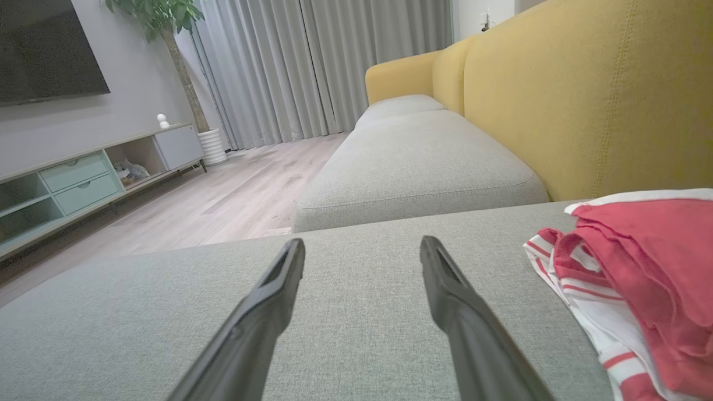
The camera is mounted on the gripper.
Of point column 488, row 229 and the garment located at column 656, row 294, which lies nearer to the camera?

The garment located at column 656, row 294 is the nearer one.

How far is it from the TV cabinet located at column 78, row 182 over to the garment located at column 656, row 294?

Best guess: 2.52 m.

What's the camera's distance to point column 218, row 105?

Roughly 3.77 m.

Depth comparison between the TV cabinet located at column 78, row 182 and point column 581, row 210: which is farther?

the TV cabinet located at column 78, row 182

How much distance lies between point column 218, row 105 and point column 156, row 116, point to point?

roughly 1.05 m

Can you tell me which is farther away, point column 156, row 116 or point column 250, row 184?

Point column 156, row 116 lies farther out.

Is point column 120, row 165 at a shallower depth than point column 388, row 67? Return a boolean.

true

